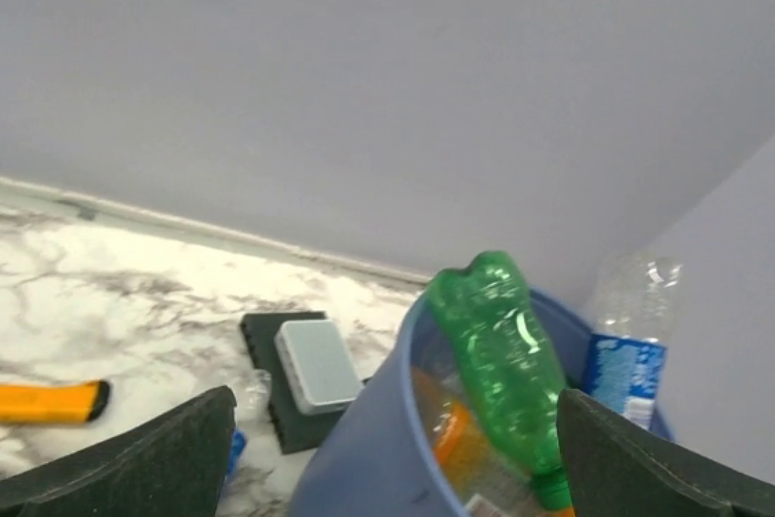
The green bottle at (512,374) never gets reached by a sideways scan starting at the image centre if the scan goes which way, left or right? Left
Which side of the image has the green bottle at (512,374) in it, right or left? Right
